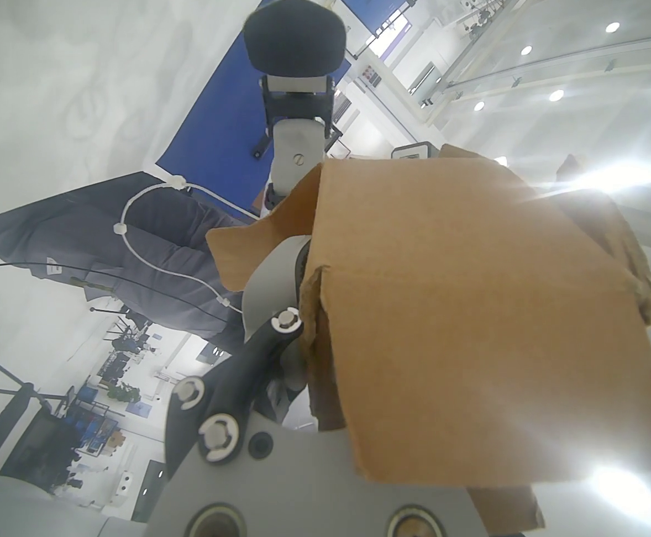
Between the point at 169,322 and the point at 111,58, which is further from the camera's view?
the point at 169,322

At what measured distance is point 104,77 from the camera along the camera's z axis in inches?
7.81

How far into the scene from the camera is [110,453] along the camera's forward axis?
4.684 metres

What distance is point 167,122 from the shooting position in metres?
0.389

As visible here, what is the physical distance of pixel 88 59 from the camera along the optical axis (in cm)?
17.0

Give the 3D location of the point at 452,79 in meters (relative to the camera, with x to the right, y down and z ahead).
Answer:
(3.175, -4.692, 6.324)

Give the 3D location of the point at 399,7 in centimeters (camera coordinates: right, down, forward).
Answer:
(116.4, -409.8, 385.3)

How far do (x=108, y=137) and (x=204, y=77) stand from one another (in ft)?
0.735

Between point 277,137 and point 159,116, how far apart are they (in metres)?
0.275

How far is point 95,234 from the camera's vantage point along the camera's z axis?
0.610 meters

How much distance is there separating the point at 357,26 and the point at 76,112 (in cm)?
664.9

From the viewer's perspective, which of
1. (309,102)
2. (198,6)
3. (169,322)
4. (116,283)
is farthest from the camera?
(169,322)

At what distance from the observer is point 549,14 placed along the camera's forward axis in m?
4.243

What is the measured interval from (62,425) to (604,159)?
23.282ft

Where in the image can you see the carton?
(474, 314)

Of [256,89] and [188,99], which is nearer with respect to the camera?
[188,99]

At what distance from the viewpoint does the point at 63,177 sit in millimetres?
233

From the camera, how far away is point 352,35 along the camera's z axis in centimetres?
520.3
